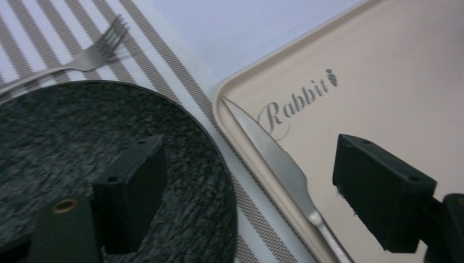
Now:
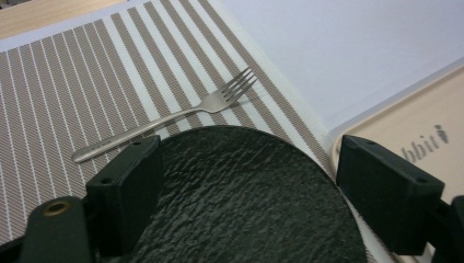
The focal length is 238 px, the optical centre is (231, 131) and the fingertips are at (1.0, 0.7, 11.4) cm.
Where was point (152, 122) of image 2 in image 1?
[8, 85]
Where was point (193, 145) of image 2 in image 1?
[48, 104]
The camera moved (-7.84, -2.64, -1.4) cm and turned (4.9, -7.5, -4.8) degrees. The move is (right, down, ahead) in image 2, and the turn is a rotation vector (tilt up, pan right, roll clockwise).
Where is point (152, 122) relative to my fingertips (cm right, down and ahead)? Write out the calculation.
Match in image 1: (8, 85)
Lens distortion: small
Corrected for the turn = (8, 85) rotated by (-4.9, 7.5, 4.8) degrees = (66, 94)
Parallax in x = 66 - 152 = -86 px
Pixels from centre = 66 - 231 = -165 px
Depth = (focal length * move right - pixels from centre * move ahead) / parallax = (238 * (-7.84) - (-165) * (-1.4)) / (-86) = (-1865.92 - 231) / (-86) = -2096.92 / (-86) = 24.4 cm
Right of the camera = (x - centre x) * depth / focal length = (152 - 231) * 24.4 / 238 = -8.1 cm
Down from the camera = (y - centre y) * depth / focal length = (122 - 131) * 24.4 / 238 = -0.9 cm
From the fingertips = (right, down, depth) - fingertips = (-8.1, -0.9, 24.4) - (1.0, 0.7, 11.4) = (-9.1, -1.6, 13.0) cm
Between the fingers? no
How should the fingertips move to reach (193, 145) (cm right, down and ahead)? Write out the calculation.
Match in image 1: (48, 104)
Lens distortion: small
Corrected for the turn = (48, 104) rotated by (-4.9, 7.5, 4.8) degrees = (96, 113)
Parallax in x = 96 - 193 = -97 px
Pixels from centre = 96 - 231 = -135 px
Depth = (focal length * move right - pixels from centre * move ahead) / parallax = (238 * (-7.84) - (-135) * (-1.4)) / (-97) = (-1865.92 - 189) / (-97) = -2054.92 / (-97) = 21.2 cm
Right of the camera = (x - centre x) * depth / focal length = (193 - 231) * 21.2 / 238 = -3.4 cm
Down from the camera = (y - centre y) * depth / focal length = (145 - 131) * 21.2 / 238 = 1.2 cm
From the fingertips = (right, down, depth) - fingertips = (-3.4, 1.2, 21.2) - (1.0, 0.7, 11.4) = (-4.4, 0.5, 9.8) cm
Between the fingers? no
